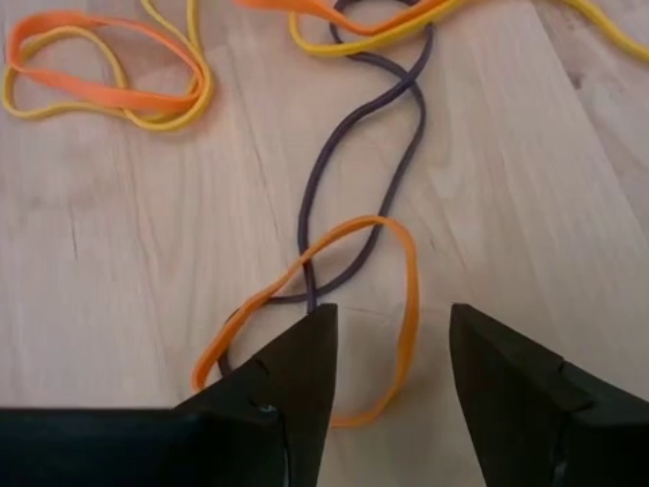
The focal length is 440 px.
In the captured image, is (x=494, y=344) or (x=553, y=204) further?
(x=553, y=204)

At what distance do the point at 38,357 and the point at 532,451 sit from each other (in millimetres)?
144

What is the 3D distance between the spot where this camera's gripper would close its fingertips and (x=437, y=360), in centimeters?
1.6

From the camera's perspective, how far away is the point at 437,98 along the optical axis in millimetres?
127

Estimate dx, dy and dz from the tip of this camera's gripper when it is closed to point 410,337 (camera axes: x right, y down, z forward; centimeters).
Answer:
(0.5, 0.5, 0.7)

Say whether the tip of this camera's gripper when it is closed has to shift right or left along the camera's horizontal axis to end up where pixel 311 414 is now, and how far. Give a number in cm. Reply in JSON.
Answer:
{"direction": "left", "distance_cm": 2.0}

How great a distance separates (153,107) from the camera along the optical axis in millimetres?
149

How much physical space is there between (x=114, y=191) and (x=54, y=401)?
0.221 ft

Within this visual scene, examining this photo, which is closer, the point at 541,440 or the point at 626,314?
the point at 541,440

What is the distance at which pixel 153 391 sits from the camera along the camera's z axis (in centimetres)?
13.0

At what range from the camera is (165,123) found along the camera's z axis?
14.6 centimetres

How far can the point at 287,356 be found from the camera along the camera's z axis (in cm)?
7.5

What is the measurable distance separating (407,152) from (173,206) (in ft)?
0.245

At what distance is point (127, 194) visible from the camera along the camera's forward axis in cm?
14.7

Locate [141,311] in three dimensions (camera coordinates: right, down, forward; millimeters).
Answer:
(-55, 21, 137)

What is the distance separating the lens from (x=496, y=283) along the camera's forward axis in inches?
4.42

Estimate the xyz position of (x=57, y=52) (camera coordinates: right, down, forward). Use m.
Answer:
(-0.098, -0.071, 0.169)

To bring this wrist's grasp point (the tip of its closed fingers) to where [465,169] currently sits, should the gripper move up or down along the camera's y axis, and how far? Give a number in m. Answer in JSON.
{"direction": "up", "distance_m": 0.041}

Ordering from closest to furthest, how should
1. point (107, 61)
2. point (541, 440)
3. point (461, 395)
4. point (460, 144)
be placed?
point (541, 440) < point (461, 395) < point (460, 144) < point (107, 61)

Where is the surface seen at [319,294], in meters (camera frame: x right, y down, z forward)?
(-0.001, 0.014, 0.123)

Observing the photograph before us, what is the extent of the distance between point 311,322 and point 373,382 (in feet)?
0.115

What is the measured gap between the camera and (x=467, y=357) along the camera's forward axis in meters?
0.091

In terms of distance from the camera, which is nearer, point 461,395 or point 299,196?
point 461,395

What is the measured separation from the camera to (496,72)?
4.90 inches

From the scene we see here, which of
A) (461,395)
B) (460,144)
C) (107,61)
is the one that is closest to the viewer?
(461,395)

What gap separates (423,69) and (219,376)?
0.108 meters

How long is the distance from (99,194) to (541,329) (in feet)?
0.465
